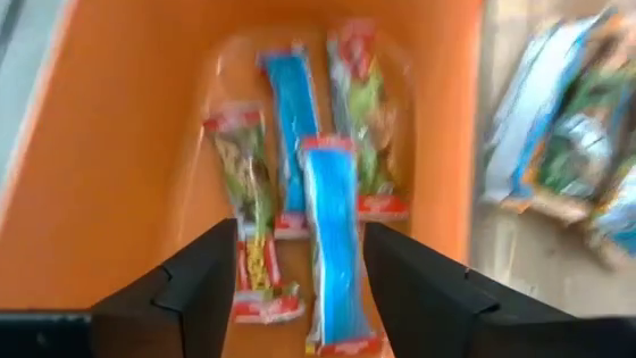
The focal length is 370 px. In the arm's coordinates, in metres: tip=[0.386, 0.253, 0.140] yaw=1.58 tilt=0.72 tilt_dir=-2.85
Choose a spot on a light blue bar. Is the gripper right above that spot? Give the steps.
Light blue bar: pixel (334, 241)
Where the gripper would land: (336, 269)
Gap right in the picture ≈ 0.000 m
Gap up in the picture ≈ 0.015 m
Picture right, in the arm's axes = (cos(yaw), sin(yaw)) = (cos(1.58), sin(1.58)) = (-0.009, 1.000)
Picture up, in the arm's axes = (-sin(yaw), cos(yaw)) = (-1.000, -0.009)
Move = gap right × picture right + gap up × picture up = 0.000 × (-0.009, 1.000) + 0.015 × (-1.000, -0.009) = (-0.015, 0.000) m
Target = tip + move = (0.386, 0.253) + (-0.015, 0.000) = (0.371, 0.253) m
Length of the move = √((-0.015)² + 0.000²) = 0.015 m
Lined up (within 0.02 m)? 0.015 < 0.02, so yes
